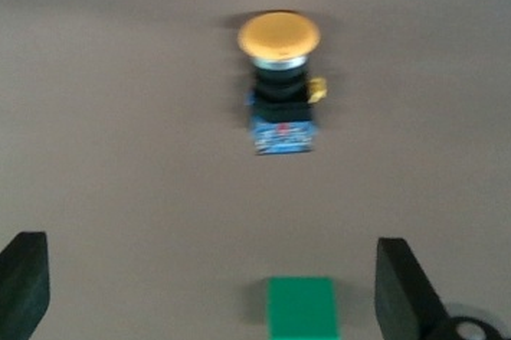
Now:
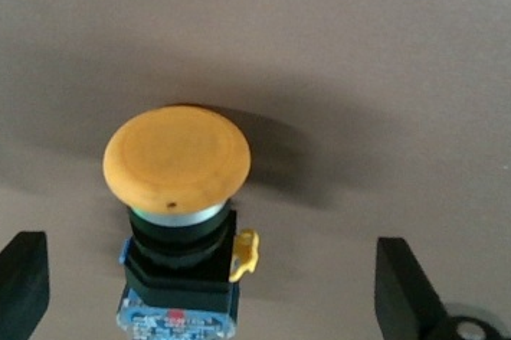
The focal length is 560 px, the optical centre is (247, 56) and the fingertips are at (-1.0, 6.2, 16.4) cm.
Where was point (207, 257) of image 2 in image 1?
[298, 89]
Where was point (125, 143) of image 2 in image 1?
[251, 29]
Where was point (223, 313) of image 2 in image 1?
[309, 121]
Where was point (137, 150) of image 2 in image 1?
[257, 33]
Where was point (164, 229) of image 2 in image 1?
[274, 72]
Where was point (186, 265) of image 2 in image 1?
[287, 95]
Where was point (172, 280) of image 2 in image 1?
[279, 104]
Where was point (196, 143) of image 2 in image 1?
[289, 28]
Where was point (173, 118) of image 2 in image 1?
[277, 17]
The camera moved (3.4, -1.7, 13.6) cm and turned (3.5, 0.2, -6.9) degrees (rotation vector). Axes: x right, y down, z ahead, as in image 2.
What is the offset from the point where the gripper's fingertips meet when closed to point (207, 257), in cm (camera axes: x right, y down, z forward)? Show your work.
In image 1: (298, 89)
Lens distortion: small
Corrected for the turn = (298, 89) rotated by (-3.5, -0.2, 6.9) degrees = (290, 129)
Shift in y = 129 − 257 = -128 px
Pixels from centre = 129 − 56 = 73 px
Depth = (focal length × move down − pixels from centre × move ahead) / shift = (560 × (-1.7) − 73 × 13.6) / (-128) = (-952 − 992.8) / (-128) = -1944.8 / (-128) = 15.2 cm
Right of the camera = (x − centre x) × depth / focal length = (207 − 247) × 15.2 / 560 = -1.1 cm
Down from the camera = (y − centre y) × depth / focal length = (257 − 56) × 15.2 / 560 = 5.5 cm
From the fingertips = (right, down, depth) − fingertips = (-1.1, 5.5, 15.2) − (-1.0, 6.2, 16.4) = (-0.1, -0.7, -1.2) cm
Is that point where the fingertips would close? yes
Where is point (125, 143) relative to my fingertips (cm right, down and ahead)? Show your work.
In image 1: (251, 29)
Lens distortion: small
Corrected for the turn = (251, 29) rotated by (-3.5, -0.2, 6.9) degrees = (250, 64)
Shift in x = 250 − 125 = 125 px
Pixels from centre = 250 − 247 = 3 px
Depth = (focal length × move right − pixels from centre × move ahead) / shift = (560 × 3.4 − 3 × 13.6) / 125 = (1904 − 40.8) / 125 = 1863.2 / 125 = 14.9 cm
Right of the camera = (x − centre x) × depth / focal length = (125 − 247) × 14.9 / 560 = -3.2 cm
Down from the camera = (y − centre y) × depth / focal length = (143 − 56) × 14.9 / 560 = 2.3 cm
From the fingertips = (right, down, depth) − fingertips = (-3.2, 2.3, 14.9) − (-1.0, 6.2, 16.4) = (-2.2, -3.9, -1.5) cm
Is that point where the fingertips would close? no
